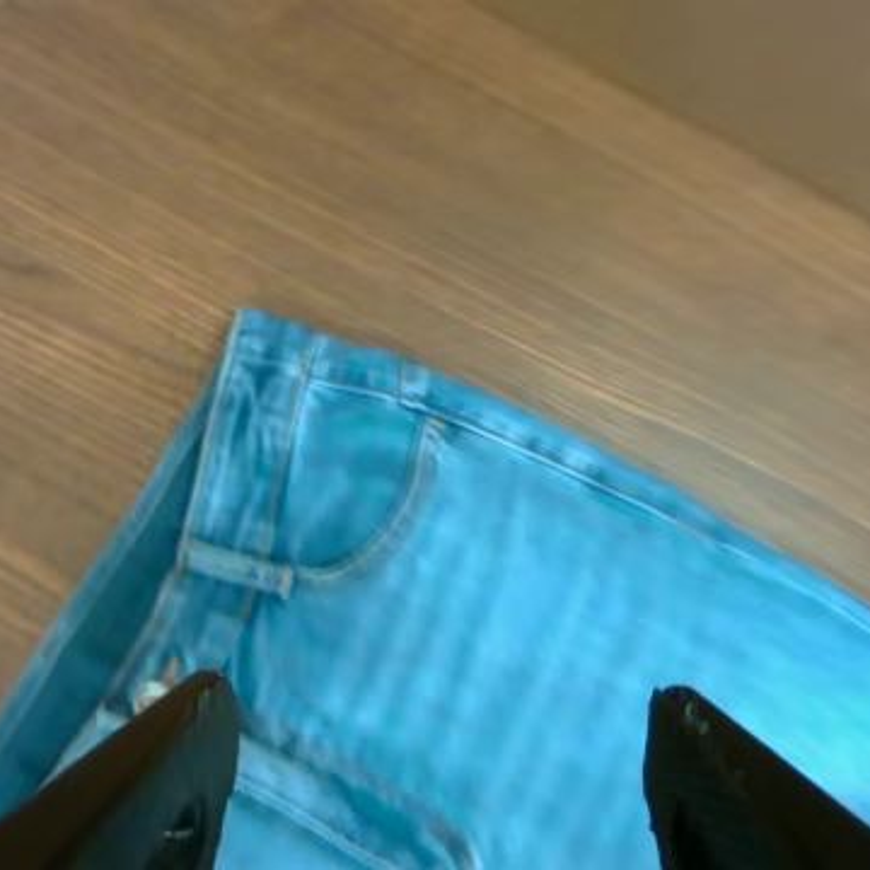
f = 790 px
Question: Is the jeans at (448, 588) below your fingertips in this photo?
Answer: no

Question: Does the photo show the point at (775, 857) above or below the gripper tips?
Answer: below

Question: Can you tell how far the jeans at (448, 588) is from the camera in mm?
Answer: 375

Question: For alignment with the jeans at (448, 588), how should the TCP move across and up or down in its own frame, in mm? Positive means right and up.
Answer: 1, -158

